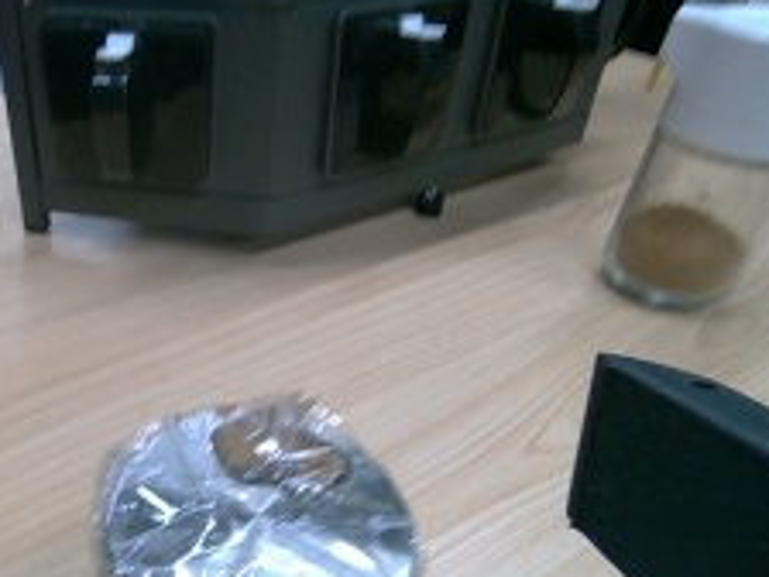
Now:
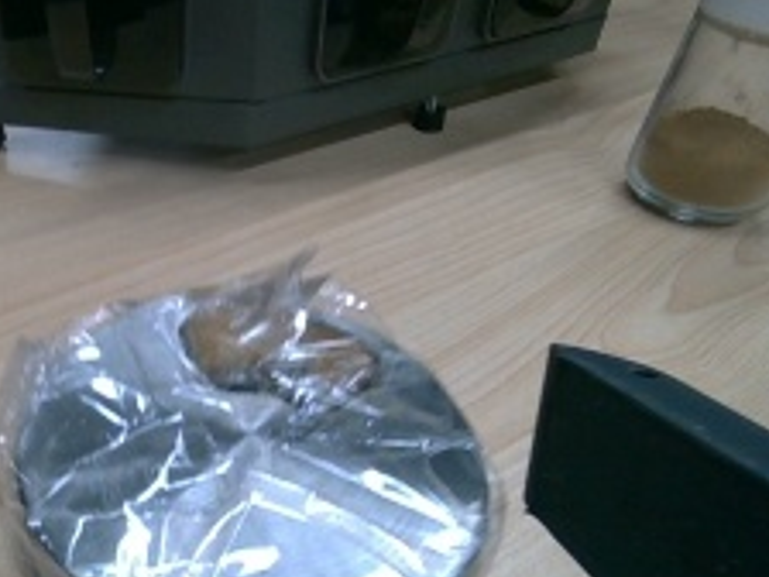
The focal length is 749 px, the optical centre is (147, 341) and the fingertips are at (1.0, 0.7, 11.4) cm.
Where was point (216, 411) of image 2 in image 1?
[235, 500]
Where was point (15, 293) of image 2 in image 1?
[62, 367]
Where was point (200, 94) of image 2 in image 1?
[224, 190]
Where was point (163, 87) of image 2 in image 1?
[191, 185]
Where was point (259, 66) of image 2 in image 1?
[275, 168]
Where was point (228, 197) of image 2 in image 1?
[248, 279]
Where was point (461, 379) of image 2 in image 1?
[448, 449]
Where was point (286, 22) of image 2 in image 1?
[299, 131]
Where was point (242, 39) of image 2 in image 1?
[259, 146]
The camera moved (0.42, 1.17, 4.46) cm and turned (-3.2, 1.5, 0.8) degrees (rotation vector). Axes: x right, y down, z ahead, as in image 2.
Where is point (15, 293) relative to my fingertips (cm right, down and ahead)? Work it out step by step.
In image 1: (62, 367)
Lens distortion: small
Without the rotation = (62, 367) rotated by (3.2, -1.5, -0.8) degrees = (42, 326)
Shift in y = 326 - 293 = 33 px
Pixels from centre = 326 - 341 = -15 px
Depth = (focal length · move down - pixels from centre · move ahead) / shift = (749 · 1.17 - (-15) · 4.46) / 33 = (876.33 - (-66.9)) / 33 = 943.23 / 33 = 28.6 cm
Right of the camera = (x - centre x) · depth / focal length = (15 - 147) · 28.6 / 749 = -5.0 cm
Down from the camera = (y - centre y) · depth / focal length = (293 - 341) · 28.6 / 749 = -1.8 cm
Offset = (right, down, depth) - fingertips = (-5.0, -1.8, 28.6) - (1.0, 0.7, 11.4) = (-6.0, -2.5, 17.2) cm
Between the fingers? no
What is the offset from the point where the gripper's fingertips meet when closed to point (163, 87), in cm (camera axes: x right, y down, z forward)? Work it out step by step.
In image 1: (191, 185)
Lens distortion: small
Without the rotation = (191, 185) rotated by (3.2, -1.5, -0.8) degrees = (169, 141)
Shift in y = 141 - 87 = 54 px
Pixels from centre = 141 - 341 = -200 px
Depth = (focal length · move down - pixels from centre · move ahead) / shift = (749 · 1.17 - (-200) · 4.46) / 54 = (876.33 - (-892)) / 54 = 1768.33 / 54 = 32.7 cm
Right of the camera = (x - centre x) · depth / focal length = (163 - 147) · 32.7 / 749 = 0.7 cm
Down from the camera = (y - centre y) · depth / focal length = (87 - 341) · 32.7 / 749 = -11.1 cm
Offset = (right, down, depth) - fingertips = (0.7, -11.1, 32.7) - (1.0, 0.7, 11.4) = (-0.3, -11.8, 21.3) cm
Between the fingers? no
